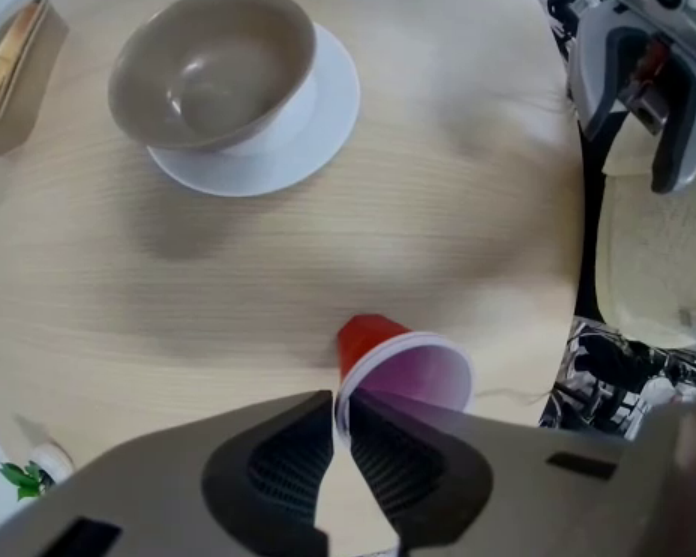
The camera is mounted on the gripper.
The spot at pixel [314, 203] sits 6.0 inches from the camera.
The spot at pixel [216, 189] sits 5.0 inches from the camera.
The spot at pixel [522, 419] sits 10.4 inches from the camera.
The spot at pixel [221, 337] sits 5.9 inches from the camera.
